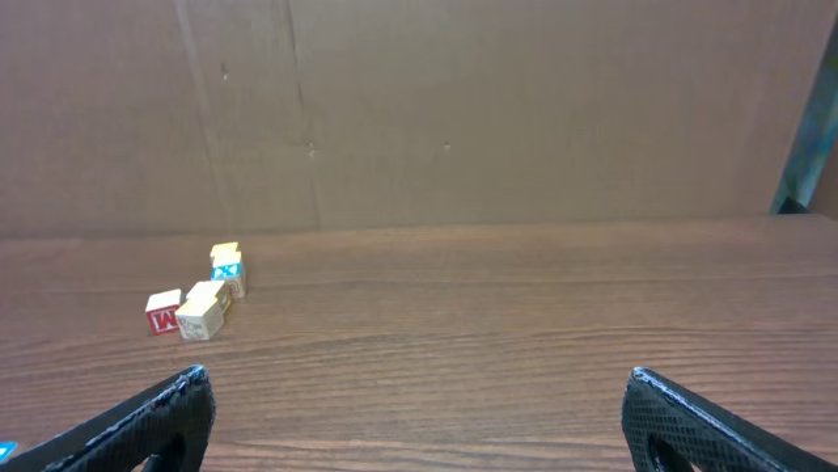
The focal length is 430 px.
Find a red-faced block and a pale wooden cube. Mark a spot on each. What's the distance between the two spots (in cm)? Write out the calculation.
Red-faced block: pixel (164, 302), depth ≈ 42.4 cm
Pale wooden cube: pixel (199, 314), depth ≈ 40.4 cm
Offset in the image plane ≈ 4.7 cm
Depth offset = 42.4 - 40.4 = 2.0 cm
Distance = √(offset in the image plane² + depth offset²) = √(4.7² + 2.0²) = 5.1 cm
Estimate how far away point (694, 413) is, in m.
0.071
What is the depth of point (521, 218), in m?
0.627
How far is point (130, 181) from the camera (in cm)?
63.4
